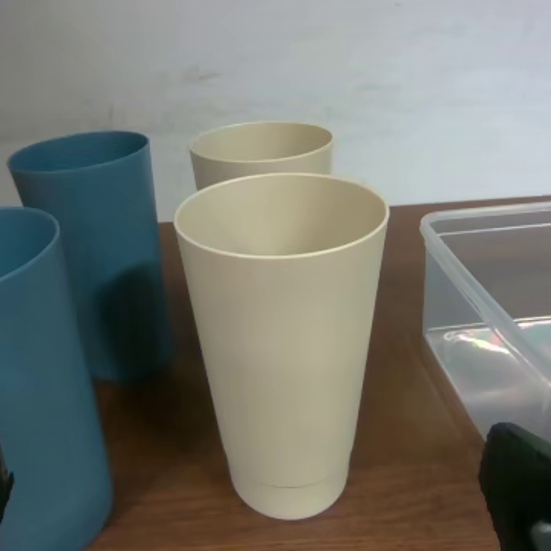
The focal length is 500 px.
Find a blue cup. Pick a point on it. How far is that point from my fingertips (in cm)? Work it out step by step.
Where the fingertips would meet: pixel (244, 452), depth: about 9.5 cm
Blue cup: pixel (83, 173), depth: about 28.2 cm
Ahead = object depth - fingertip depth = 28.2 - 9.5 = 18.7 cm
Right of the fingertips: about -9.3 cm
Down from the fingertips: about -9.2 cm
Distance = sqrt(ahead^2 + right^2 + down^2) = sqrt(18.7^2 + (-9.3)^2 + (-9.2)^2) = 22.8 cm
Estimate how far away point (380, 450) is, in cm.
30.4
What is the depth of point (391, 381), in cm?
35.6
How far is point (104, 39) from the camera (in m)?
0.526
